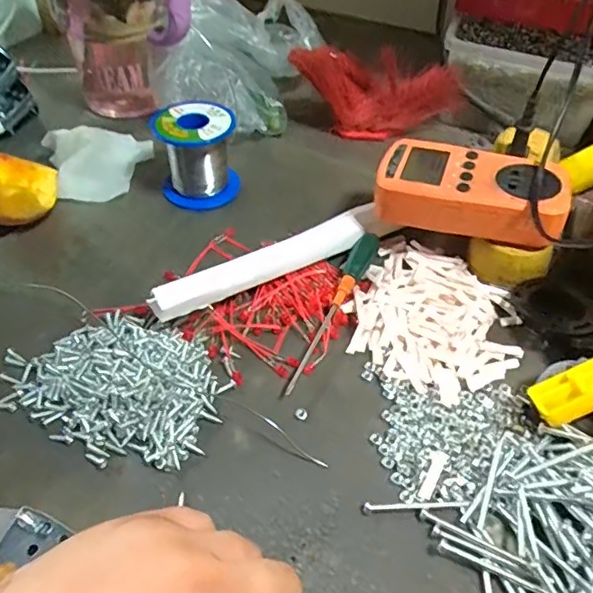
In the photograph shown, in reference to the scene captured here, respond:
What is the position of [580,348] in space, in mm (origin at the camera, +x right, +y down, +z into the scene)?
(176, 32, 332)

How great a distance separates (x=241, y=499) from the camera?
0.29 meters

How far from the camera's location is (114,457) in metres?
0.30

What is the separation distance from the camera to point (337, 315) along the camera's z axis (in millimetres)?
366

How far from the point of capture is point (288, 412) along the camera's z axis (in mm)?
322

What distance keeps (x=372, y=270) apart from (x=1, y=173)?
0.29 meters

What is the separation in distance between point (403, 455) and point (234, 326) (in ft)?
0.44

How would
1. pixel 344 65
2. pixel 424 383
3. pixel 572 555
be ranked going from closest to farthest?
pixel 572 555 < pixel 424 383 < pixel 344 65

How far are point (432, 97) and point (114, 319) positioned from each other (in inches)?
14.33

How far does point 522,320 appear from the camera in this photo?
0.37 metres

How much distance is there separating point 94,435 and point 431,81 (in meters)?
0.42

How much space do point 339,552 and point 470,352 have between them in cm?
15.2

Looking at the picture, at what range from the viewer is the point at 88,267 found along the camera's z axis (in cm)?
39.3

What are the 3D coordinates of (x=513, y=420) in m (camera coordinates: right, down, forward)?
(0.128, 0.073, 0.317)

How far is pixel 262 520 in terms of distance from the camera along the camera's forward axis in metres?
0.28

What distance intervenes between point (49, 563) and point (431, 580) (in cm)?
17.2

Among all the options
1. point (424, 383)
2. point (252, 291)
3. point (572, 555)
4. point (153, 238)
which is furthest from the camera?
point (153, 238)

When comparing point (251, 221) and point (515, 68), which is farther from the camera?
point (515, 68)

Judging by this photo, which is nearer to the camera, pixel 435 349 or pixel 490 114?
pixel 435 349

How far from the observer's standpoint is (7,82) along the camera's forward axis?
502 mm

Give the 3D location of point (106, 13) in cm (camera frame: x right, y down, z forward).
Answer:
(-17.2, -25.6, 48.7)

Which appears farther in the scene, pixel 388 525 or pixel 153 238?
pixel 153 238

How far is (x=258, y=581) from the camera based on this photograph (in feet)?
0.68
